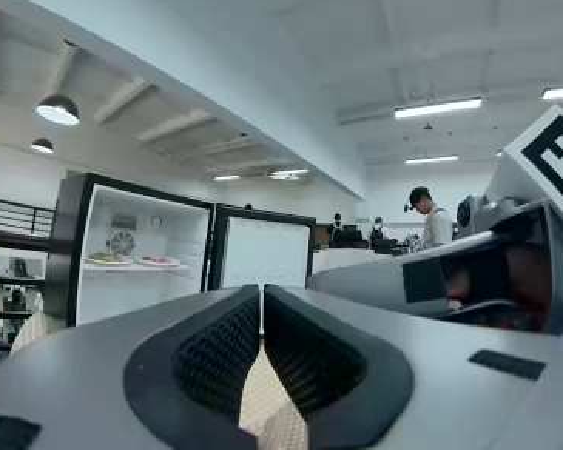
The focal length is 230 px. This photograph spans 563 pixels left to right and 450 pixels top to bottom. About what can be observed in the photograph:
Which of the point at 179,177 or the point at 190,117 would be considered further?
the point at 179,177

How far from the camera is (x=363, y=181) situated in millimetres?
5792

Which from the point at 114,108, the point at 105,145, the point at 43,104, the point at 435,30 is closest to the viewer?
the point at 43,104

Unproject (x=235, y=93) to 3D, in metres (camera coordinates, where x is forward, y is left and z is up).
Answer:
(1.853, 0.411, 1.188)

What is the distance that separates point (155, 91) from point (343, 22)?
333.7 centimetres

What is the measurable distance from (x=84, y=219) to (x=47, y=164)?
17.924ft

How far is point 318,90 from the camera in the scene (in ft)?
11.242

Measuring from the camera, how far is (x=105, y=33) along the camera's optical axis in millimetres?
831

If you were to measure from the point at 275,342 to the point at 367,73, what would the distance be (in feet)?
12.519

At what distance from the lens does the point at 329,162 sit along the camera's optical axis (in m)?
3.844

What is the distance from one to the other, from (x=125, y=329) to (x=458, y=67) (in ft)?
14.348

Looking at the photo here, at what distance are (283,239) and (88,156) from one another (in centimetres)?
554.0

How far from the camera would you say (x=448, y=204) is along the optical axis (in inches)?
205.84

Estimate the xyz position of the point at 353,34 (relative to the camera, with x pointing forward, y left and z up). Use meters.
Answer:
(2.297, -1.006, 2.358)

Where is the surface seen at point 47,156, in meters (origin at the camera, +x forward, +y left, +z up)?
(3.362, 4.911, 1.157)

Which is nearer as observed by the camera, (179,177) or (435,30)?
(435,30)

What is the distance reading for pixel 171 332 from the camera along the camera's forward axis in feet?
0.236

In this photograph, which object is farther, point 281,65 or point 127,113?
point 127,113

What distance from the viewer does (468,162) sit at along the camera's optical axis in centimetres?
504.4

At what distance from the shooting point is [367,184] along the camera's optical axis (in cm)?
605.1

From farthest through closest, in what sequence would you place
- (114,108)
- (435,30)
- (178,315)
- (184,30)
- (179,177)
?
(179,177) → (114,108) → (435,30) → (184,30) → (178,315)

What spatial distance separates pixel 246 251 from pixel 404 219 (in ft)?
19.004

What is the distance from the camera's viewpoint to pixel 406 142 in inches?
193.29
